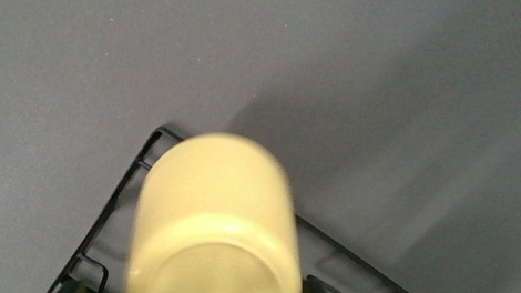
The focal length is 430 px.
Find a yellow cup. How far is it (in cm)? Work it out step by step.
Location: (213, 276)
Edge pixels: (131, 253), (297, 253)
Apparent span = 297 - 131 = 166 px
Actual span: about 5.7 cm
Depth = focal length * actual span / apparent span = 430 * 5.7 / 166 = 14.8 cm
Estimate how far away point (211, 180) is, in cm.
16.3
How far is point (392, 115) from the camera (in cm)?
28.6
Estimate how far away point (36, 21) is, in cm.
27.4
